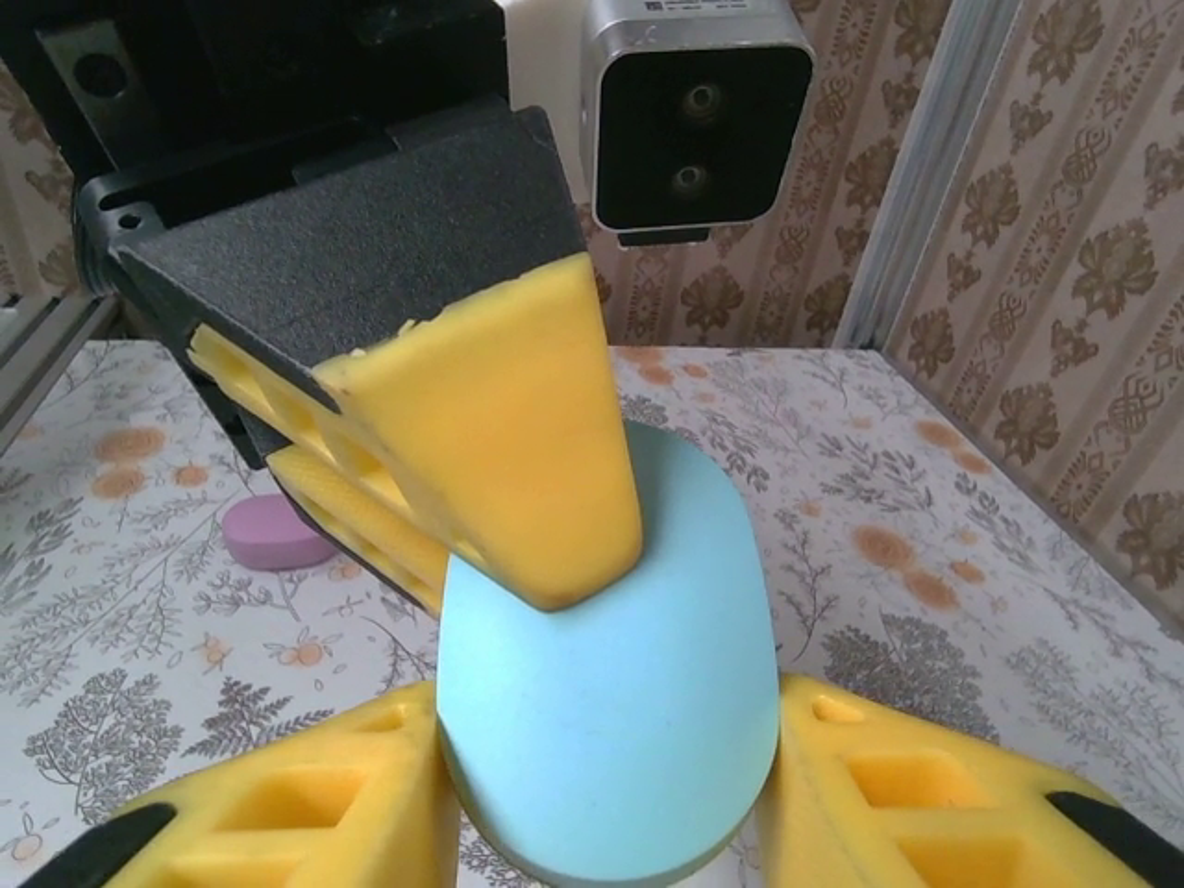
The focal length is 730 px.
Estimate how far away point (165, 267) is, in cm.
8.6
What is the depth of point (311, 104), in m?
0.110
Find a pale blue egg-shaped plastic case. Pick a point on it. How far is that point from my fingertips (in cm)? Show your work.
Where the fingertips would meet: at (606, 718), depth ≈ 9.3 cm
Pale blue egg-shaped plastic case: at (611, 722), depth ≈ 7.7 cm
Ahead = object depth − fingertip depth = 7.7 − 9.3 = -1.6 cm
Right of the fingertips ≈ 0.0 cm
Down from the fingertips ≈ -0.6 cm
Total distance = √(ahead² + right² + down²) = √((-1.6)² + 0.0² + (-0.6)²) = 1.7 cm
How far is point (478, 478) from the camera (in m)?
0.080
